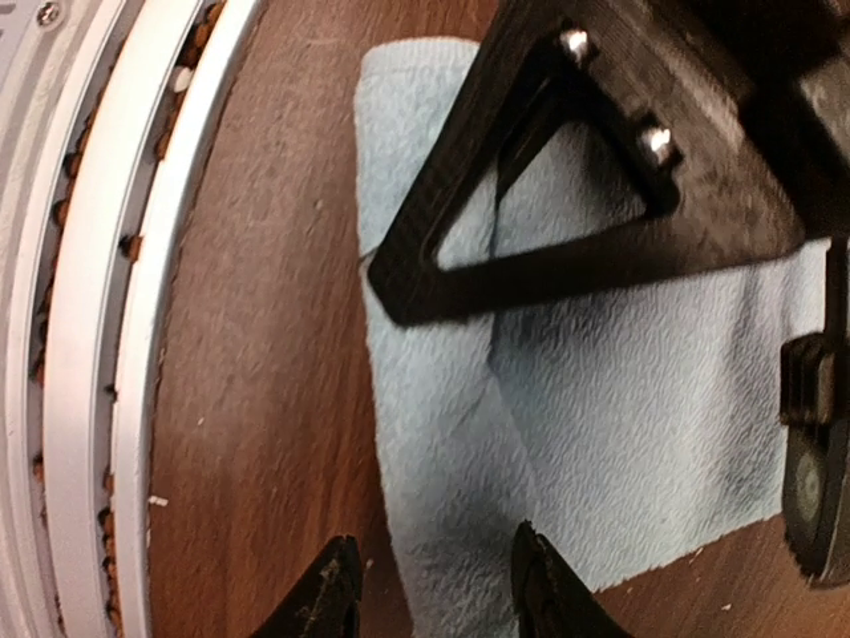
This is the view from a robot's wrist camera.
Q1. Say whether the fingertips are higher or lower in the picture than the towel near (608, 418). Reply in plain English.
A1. In the picture, the fingertips appear lower than the towel near (608, 418).

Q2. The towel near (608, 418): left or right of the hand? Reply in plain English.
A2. Aligning the TCP with the towel near (608, 418) requires a shift to the right.

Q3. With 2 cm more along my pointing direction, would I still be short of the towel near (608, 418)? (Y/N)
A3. Y

